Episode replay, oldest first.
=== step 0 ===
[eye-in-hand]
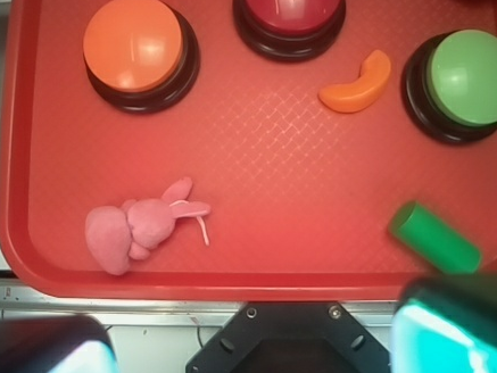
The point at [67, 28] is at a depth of 30.3 cm.
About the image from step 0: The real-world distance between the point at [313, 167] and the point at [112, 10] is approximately 18.4 cm.
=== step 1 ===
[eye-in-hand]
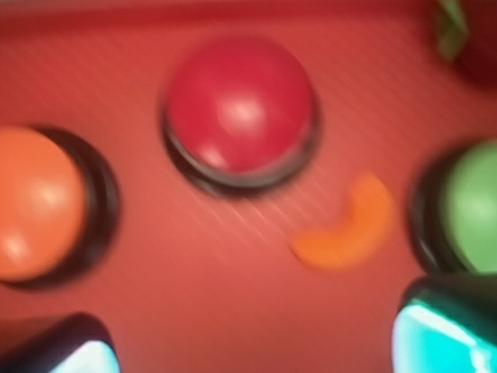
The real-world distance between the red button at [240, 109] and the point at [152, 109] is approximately 6.6 cm.
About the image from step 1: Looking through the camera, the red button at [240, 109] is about 17.6 cm away.
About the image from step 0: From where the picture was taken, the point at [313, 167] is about 28.6 cm away.
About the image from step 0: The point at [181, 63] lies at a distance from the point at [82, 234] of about 14.8 cm.
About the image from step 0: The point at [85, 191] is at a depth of 28.9 cm.
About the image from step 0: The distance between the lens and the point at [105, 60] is 26.2 cm.
